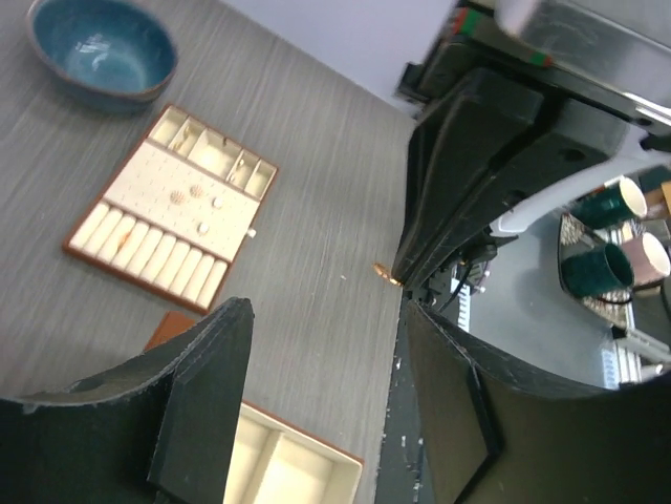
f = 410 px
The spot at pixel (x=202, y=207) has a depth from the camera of 47 centimetres.
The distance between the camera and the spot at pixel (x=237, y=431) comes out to 42 centimetres.
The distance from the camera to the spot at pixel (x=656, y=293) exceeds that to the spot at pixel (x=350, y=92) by 139 centimetres.
